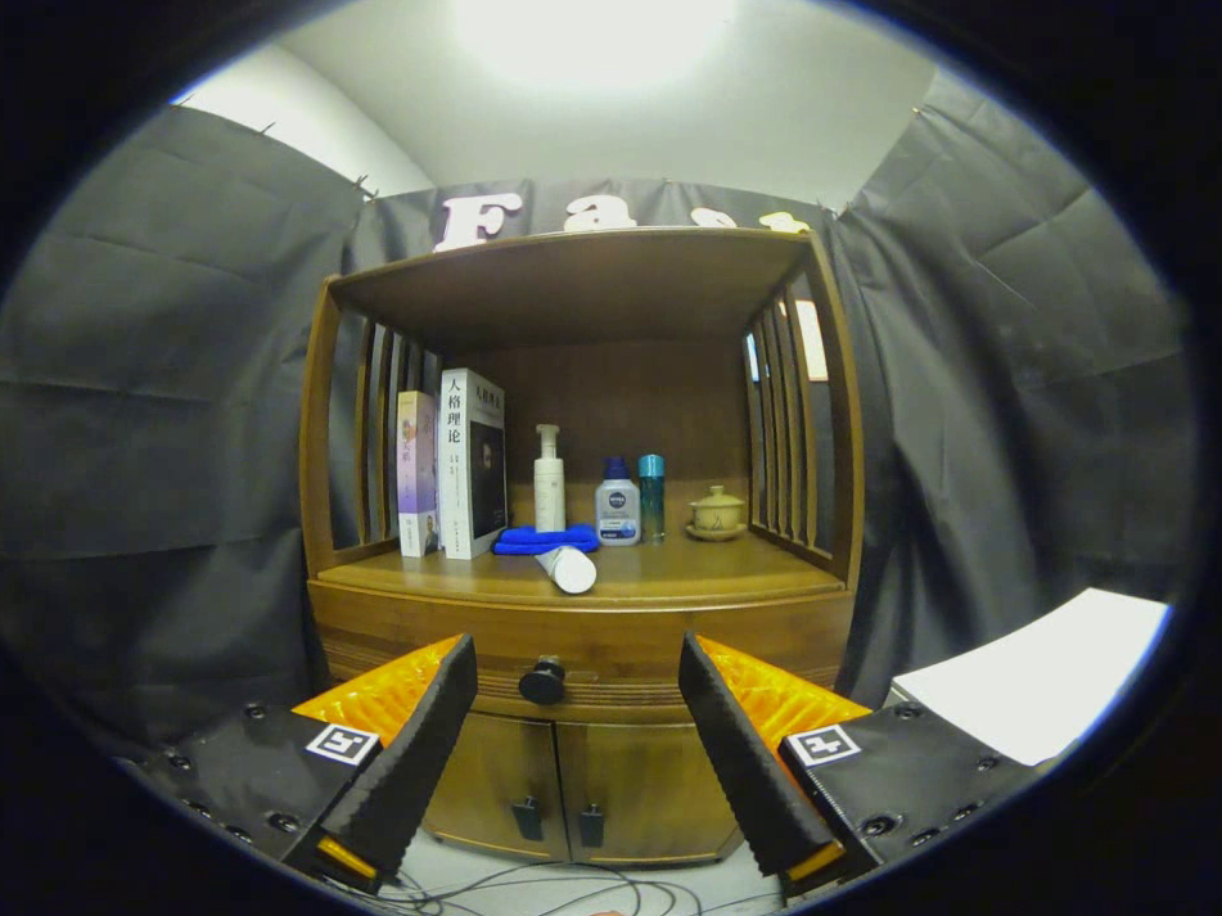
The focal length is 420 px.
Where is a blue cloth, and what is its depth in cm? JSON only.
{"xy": [519, 540], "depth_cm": 53.2}
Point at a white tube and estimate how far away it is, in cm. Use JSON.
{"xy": [564, 563], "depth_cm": 35.2}
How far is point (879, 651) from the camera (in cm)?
84.6
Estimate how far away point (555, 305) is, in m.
0.522
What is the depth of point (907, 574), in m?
0.834
